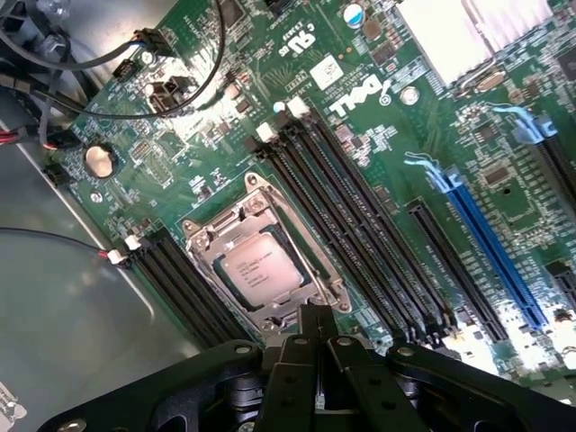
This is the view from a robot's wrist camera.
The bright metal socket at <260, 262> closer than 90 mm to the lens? no
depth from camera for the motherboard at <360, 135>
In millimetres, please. 182 mm
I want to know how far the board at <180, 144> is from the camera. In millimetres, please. 211 mm
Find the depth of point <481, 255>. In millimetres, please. 187 mm
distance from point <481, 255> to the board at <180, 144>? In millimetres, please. 181 mm
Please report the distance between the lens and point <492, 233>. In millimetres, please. 172 mm
